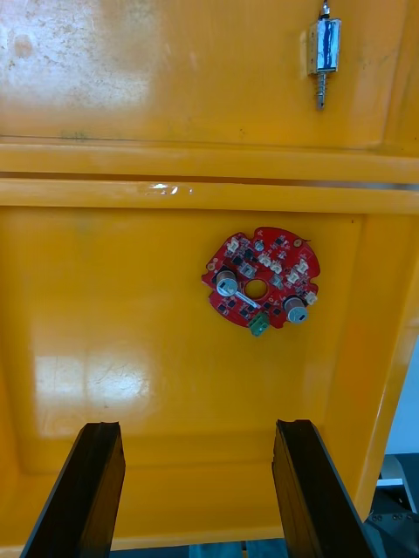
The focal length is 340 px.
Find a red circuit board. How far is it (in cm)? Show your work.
Pixel: (291, 253)
Opposite edges: (218, 311), (306, 241)
Size in the image = sqrt((306 - 218)**2 + (311 - 241)**2) = 112 px
Actual size ~ 9.1 cm
Distance = focal length * actual size / size in the image = 340 * 9.1 / 112 = 27.6 cm
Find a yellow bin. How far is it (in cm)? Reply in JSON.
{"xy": [120, 159], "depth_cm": 19.1}
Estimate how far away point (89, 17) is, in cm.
21.8
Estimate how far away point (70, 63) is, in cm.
22.5
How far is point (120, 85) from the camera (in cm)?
23.2
